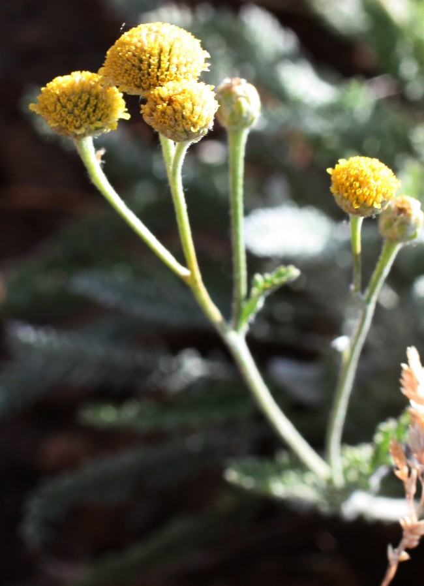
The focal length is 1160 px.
depth of the thin flower stalk at (234, 336) (mm): 107
estimated 3D distance, the thin flower stalk at (234, 336) to the unopened green bud at (237, 104) (mm): 22
the flower disc floret at (154, 57) z distance from camera (mm): 89
the hairy stem at (353, 359) depth estimate (mm): 108
lens-to-leaf on stem at (266, 289) distance (mm): 105
the unopened green bud at (237, 104) camera distance (mm): 98
